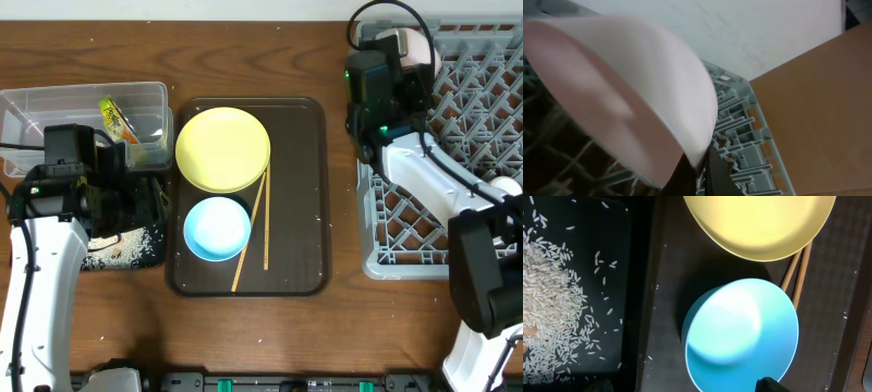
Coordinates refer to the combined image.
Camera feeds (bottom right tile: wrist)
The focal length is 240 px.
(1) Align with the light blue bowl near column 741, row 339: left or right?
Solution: right
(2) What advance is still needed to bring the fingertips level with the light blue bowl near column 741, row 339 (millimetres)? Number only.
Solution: 151
